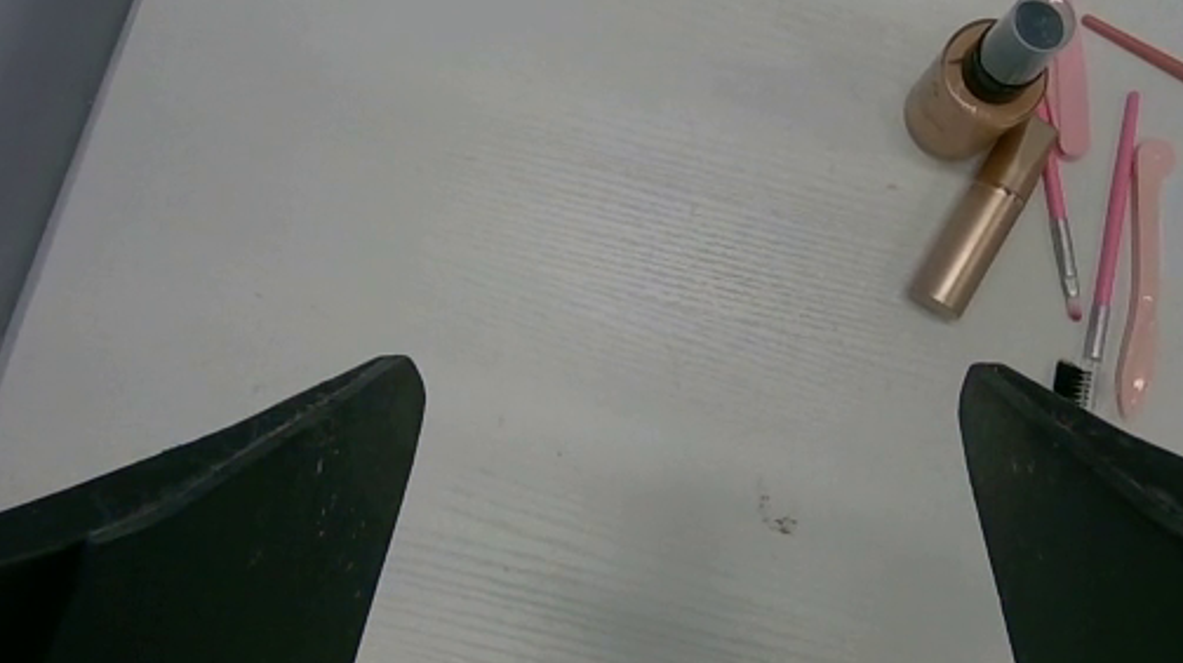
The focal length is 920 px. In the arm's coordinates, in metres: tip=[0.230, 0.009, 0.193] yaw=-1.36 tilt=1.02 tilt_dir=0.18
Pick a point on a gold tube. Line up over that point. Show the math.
Gold tube: pixel (977, 217)
Going straight down, the gripper lands at: (681, 392)
Gap right in the image: about 0.104 m
Gap up in the image: about 0.062 m
Image right, in the arm's axes = (cos(yaw), sin(yaw)) = (cos(-1.36), sin(-1.36)) = (0.209, -0.978)
Image up, in the arm's axes = (-sin(yaw), cos(yaw)) = (0.978, 0.209)
Move = gap right * image right + gap up * image up = 0.104 * (0.209, -0.978) + 0.062 * (0.978, 0.209) = (0.082, -0.089) m
Goal = tip + move = (0.230, 0.009) + (0.082, -0.089) = (0.312, -0.080) m
Length of the move = sqrt(0.082^2 + (-0.089)^2) = 0.121 m
Lined up before moving (within 0.02 m)? 0.121 >= 0.02, so no
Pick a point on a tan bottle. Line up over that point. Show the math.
Tan bottle: pixel (998, 83)
Going straight down, the gripper lands at: (681, 392)
Gap right in the image: about 0.095 m
Gap up in the image: about 0.093 m
Image right, in the arm's axes = (cos(yaw), sin(yaw)) = (cos(-1.36), sin(-1.36)) = (0.209, -0.978)
Image up, in the arm's axes = (-sin(yaw), cos(yaw)) = (0.978, 0.209)
Move = gap right * image right + gap up * image up = 0.095 * (0.209, -0.978) + 0.093 * (0.978, 0.209) = (0.111, -0.073) m
Goal = tip + move = (0.230, 0.009) + (0.111, -0.073) = (0.341, -0.064) m
Length of the move = sqrt(0.111^2 + (-0.073)^2) = 0.133 m
Lined up before moving (within 0.02 m)? 0.133 >= 0.02, so no
